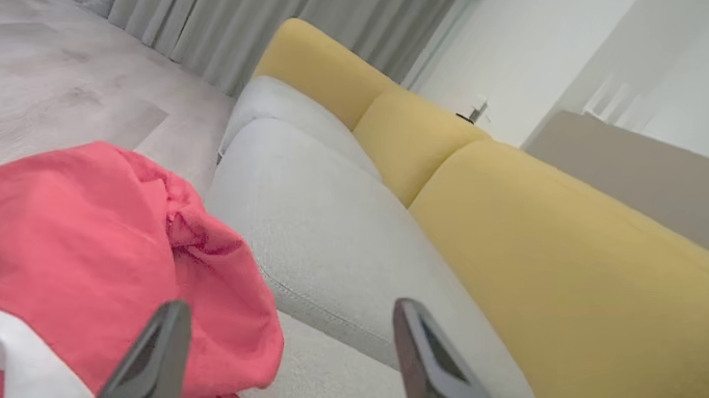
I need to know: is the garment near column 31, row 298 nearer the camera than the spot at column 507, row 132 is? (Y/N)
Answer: Y.
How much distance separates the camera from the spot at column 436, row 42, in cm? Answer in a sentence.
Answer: The distance between the lens and the spot at column 436, row 42 is 360.8 centimeters.
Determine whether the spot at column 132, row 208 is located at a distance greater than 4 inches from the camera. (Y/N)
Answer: Y.
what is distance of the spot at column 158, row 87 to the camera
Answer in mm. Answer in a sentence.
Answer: The spot at column 158, row 87 appears at a camera distance of 2581 millimeters.
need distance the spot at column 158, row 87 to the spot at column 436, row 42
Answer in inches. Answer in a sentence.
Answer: The distance separating the spot at column 158, row 87 and the spot at column 436, row 42 is roughly 74.1 inches.
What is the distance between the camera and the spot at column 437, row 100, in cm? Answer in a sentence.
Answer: Relative to the camera, the spot at column 437, row 100 sits at a depth of 303.0 centimeters.
